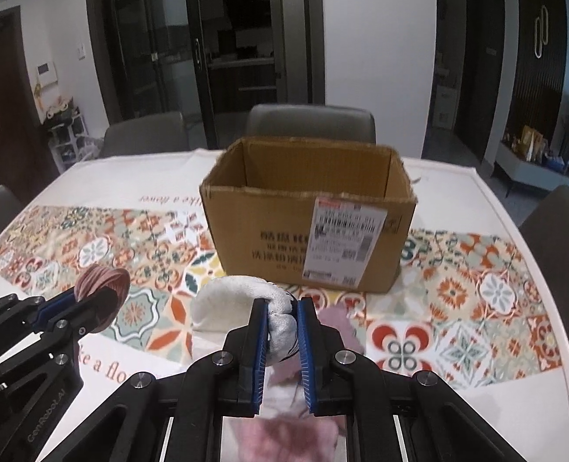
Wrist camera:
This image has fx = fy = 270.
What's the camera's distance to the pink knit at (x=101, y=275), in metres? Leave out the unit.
0.140
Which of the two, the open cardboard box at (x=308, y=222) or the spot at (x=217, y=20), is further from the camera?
spot at (x=217, y=20)
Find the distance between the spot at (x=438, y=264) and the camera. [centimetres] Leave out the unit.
37.4
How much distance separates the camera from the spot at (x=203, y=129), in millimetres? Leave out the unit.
1713
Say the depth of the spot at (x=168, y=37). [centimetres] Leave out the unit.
126.9
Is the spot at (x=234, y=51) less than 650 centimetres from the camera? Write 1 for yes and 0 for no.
1
